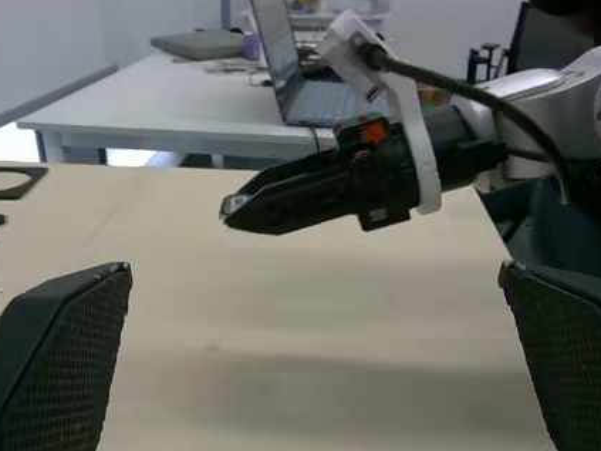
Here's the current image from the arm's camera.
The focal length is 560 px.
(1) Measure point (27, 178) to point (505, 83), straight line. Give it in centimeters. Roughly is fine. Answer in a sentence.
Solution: The Euclidean distance from point (27, 178) to point (505, 83) measures 56cm.
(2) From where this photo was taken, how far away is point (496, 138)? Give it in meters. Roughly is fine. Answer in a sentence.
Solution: From the viewpoint of this photo, point (496, 138) is 0.31m away.
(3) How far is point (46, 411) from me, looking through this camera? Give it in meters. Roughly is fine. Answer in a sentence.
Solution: The depth of point (46, 411) is 0.07m.
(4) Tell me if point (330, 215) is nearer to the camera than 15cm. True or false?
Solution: false
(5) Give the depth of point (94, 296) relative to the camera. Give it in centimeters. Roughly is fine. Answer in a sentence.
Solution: Along the camera's viewing axis, point (94, 296) is 8cm out.
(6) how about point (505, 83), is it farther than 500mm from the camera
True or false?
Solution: false
